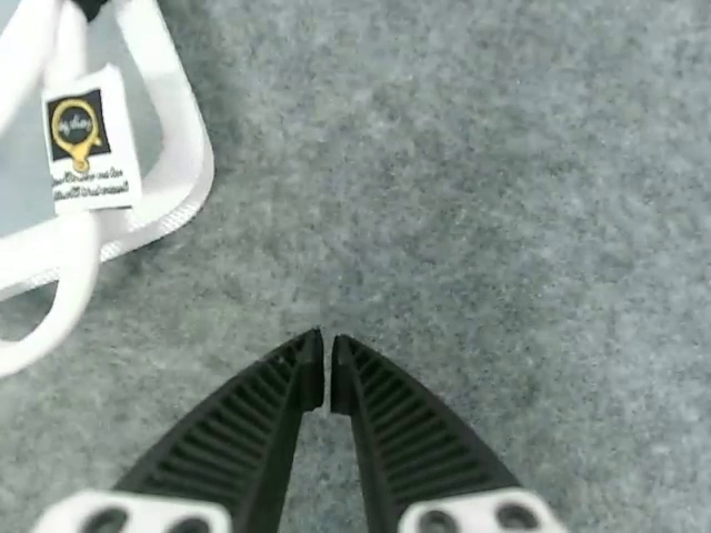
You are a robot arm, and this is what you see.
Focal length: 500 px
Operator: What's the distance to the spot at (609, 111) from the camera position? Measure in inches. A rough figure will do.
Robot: Roughly 6 inches.
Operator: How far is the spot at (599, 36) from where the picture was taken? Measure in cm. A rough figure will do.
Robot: Roughly 15 centimeters.
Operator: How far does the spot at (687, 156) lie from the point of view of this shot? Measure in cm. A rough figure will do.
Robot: Roughly 15 centimeters.
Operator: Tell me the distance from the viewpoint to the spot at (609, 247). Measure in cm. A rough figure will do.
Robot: Roughly 15 centimeters.
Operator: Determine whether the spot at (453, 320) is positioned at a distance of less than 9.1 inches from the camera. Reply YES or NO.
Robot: YES.
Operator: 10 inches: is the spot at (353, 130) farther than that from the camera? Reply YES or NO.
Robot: NO.
